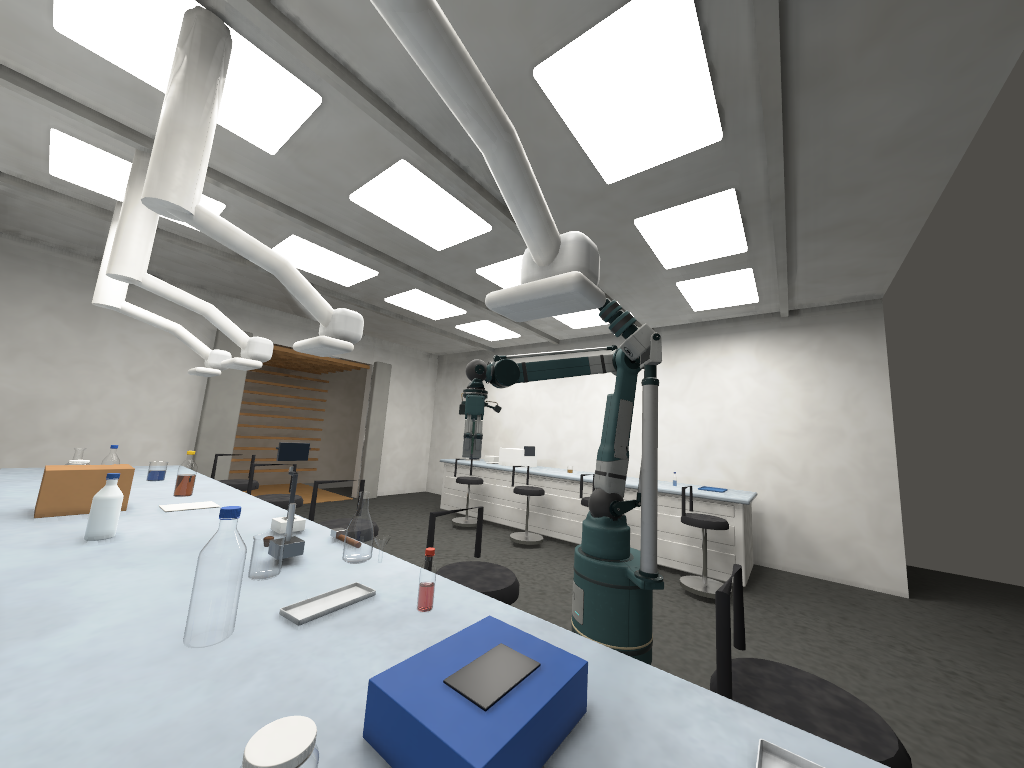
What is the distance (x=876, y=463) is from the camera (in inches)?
156.56

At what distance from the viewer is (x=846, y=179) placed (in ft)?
7.946

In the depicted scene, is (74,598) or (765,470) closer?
(74,598)

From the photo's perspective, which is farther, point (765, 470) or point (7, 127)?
point (765, 470)

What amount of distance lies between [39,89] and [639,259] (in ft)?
14.223

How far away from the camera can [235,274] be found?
4.678 metres

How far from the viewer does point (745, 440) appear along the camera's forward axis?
474.2 cm

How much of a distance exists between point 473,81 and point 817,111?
2.203 metres

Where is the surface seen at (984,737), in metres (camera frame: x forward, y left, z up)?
(1.854, -2.428, -1.817)

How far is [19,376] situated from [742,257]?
25.529 ft

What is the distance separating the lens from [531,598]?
312.2cm

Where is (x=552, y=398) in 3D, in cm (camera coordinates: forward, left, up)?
(664.5, -74.6, -26.7)

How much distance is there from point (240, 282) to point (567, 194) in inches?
184.47

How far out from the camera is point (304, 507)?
5960 mm

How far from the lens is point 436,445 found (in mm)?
8359

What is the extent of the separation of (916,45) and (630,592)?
266.9cm

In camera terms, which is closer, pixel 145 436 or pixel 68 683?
pixel 68 683

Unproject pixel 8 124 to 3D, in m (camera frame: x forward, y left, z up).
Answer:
(2.417, 3.374, 1.739)

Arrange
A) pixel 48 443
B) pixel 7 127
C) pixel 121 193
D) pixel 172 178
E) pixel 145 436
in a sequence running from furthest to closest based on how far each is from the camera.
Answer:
pixel 145 436
pixel 48 443
pixel 121 193
pixel 7 127
pixel 172 178

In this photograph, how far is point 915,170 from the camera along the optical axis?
2.310 m

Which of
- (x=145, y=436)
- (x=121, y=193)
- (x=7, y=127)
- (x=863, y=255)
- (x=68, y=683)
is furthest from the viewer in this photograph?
(x=145, y=436)

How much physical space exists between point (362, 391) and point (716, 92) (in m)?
9.387

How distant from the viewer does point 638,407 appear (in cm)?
566.0
